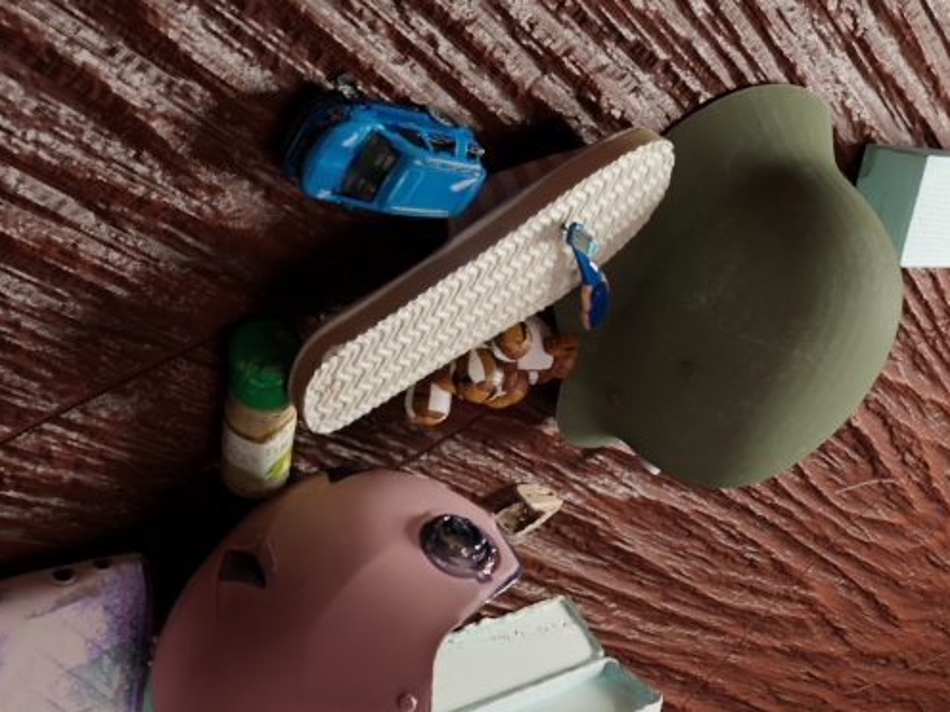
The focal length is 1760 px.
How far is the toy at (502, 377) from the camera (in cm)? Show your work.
Edges: (408, 423), (572, 334)
Physical size ≈ 11.0 cm
Apparent size = sqrt((572 - 408)^2 + (423 - 334)^2) = 187 px
Distance = focal length * physical size / apparent size = 1760 * 11.0 / 187 = 103.5 cm
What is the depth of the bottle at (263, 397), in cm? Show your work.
Edges: (264, 319), (255, 498)
Physical size ≈ 9.7 cm
Apparent size = sqrt((264 - 255)^2 + (498 - 319)^2) = 179 px
Distance = focal length * physical size / apparent size = 1760 * 9.7 / 179 = 95.4 cm
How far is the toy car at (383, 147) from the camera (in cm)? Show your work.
Edges: (295, 119), (479, 190)
Physical size ≈ 9.6 cm
Apparent size = sqrt((479 - 295)^2 + (190 - 119)^2) = 197 px
Distance = focal length * physical size / apparent size = 1760 * 9.6 / 197 = 85.8 cm
